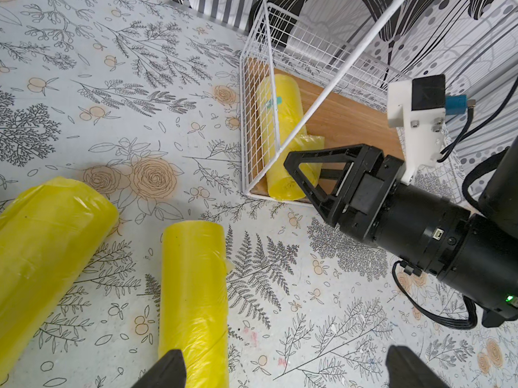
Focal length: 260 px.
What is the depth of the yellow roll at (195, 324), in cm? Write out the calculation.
True size ≈ 4.8 cm
Edge pixels: (159, 326), (226, 324)
Size in pixels = √((226 − 159)² + (326 − 324)²) = 67 px
Distance from the camera = focal length × true size ÷ size in pixels = 260 × 4.8 ÷ 67 = 18.6 cm
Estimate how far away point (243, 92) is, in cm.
34.1
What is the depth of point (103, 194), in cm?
22.8
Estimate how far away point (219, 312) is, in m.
0.20
